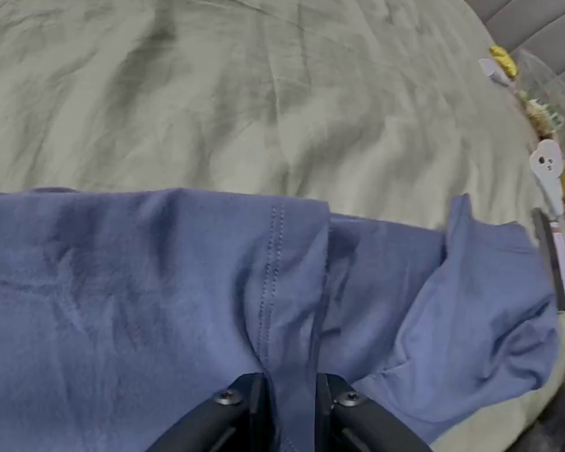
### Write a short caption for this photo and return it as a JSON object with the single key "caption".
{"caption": "A gripper reaches for a stitched fold of blue fabric on a wrinkled sheet"}

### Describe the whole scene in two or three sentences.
A blue garment or piece of cloth lies partly folded on a wrinkled, greenish-beige sheet. Two dark gripper fingers reach in from the bottom edge, on either side of a stitched fold in the cloth. A few small items are clustered along the right edge, and a grey padded surface shows in the top right corner.

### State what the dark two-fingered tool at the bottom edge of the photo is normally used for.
It is normally used for grasping and moving objects.

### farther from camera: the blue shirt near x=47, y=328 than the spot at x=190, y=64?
no

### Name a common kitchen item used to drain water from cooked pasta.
A colander

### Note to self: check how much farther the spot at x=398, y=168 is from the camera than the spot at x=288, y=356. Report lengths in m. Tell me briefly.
Estimated 0.12 meters.

